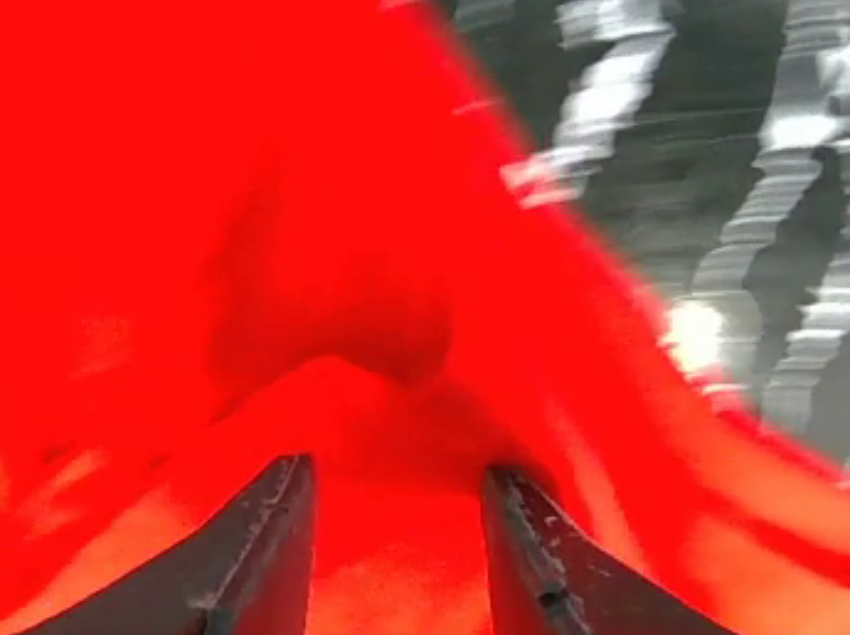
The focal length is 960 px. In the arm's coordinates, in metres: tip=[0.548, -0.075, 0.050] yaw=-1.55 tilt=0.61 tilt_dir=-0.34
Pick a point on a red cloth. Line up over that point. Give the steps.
Red cloth: pixel (119, 210)
Where the gripper would land: (384, 460)
Offset right in the picture ≈ -0.040 m
Offset up in the picture ≈ 0.040 m
Picture right, in the arm's axes = (cos(yaw), sin(yaw)) = (cos(-1.55), sin(-1.55)) = (0.021, -1.000)
Picture up, in the arm's axes = (-sin(yaw), cos(yaw)) = (1.000, 0.021)
Move = offset right · picture right + offset up · picture up = -0.040 · (0.021, -1.000) + 0.040 · (1.000, 0.021) = (0.039, 0.041) m
Goal = tip + move = (0.548, -0.075) + (0.039, 0.041) = (0.587, -0.034) m
Distance to move = √(0.039² + 0.041²) = 0.057 m
Lined up to begin with (within 0.02 m)? 0.057 ≥ 0.02, so no
